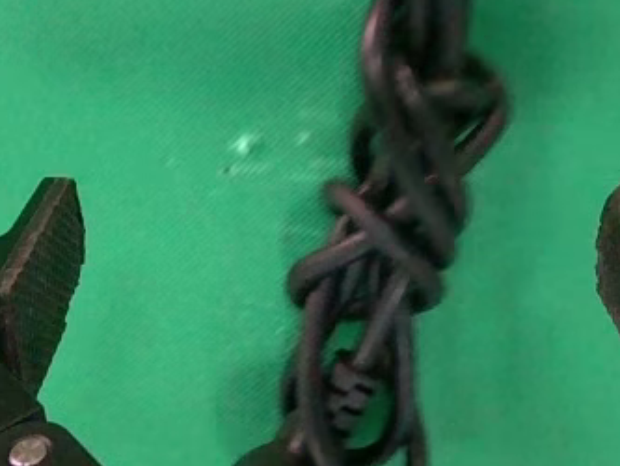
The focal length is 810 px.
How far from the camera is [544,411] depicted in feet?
0.794

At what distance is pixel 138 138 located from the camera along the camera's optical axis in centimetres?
22.8

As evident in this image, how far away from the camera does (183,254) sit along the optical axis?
23.6 cm

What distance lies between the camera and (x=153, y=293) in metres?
0.240

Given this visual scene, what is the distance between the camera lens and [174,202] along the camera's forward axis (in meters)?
0.232

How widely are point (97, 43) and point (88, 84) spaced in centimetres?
1.2

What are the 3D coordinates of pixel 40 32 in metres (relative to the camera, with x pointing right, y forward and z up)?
(-0.076, 0.222, 0.056)

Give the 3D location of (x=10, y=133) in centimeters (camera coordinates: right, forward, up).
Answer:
(-8.6, 22.9, 2.9)

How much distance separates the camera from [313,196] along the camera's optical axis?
9.05 inches

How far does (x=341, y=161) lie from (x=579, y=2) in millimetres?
77

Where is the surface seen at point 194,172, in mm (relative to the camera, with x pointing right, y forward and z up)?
(-33, 229, 17)

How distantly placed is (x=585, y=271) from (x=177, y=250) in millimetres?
116

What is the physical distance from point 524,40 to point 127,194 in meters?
0.119

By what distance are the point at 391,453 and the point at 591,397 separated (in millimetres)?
62

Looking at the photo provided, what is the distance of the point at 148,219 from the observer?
9.20 inches

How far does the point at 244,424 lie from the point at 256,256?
0.053m

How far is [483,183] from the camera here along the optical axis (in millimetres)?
227

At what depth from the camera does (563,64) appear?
21.8 cm
